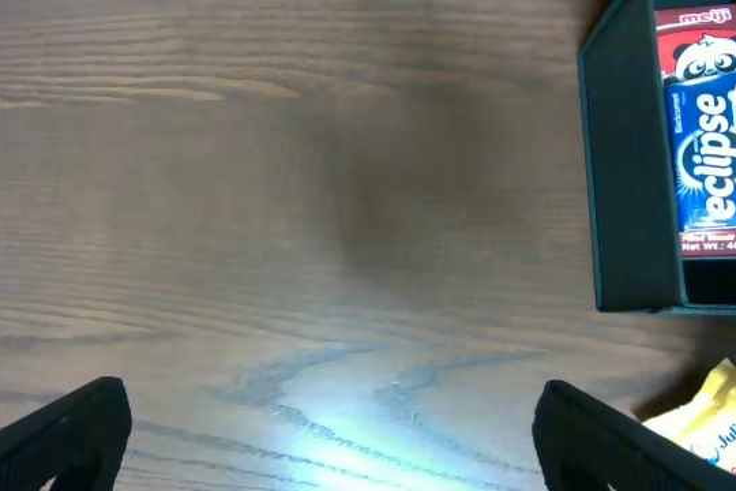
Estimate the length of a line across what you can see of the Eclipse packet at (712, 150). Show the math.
Physical size ≈ 9.0 cm
Edge pixels: (712, 78), (712, 255)
Size in pixels = 255 − 78 = 177 px
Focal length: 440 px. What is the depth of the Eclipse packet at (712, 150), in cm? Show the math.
Distance from the camera = focal length × physical size / size in pixels = 440 × 9.0 / 177 = 22.4 cm
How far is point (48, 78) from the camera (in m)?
0.37
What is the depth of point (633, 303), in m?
0.24
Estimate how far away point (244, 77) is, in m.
0.34
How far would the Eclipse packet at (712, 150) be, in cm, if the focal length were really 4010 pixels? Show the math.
Distance from the camera = focal length × physical size / size in pixels = 4010 × 9.0 / 177 = 203.9 cm
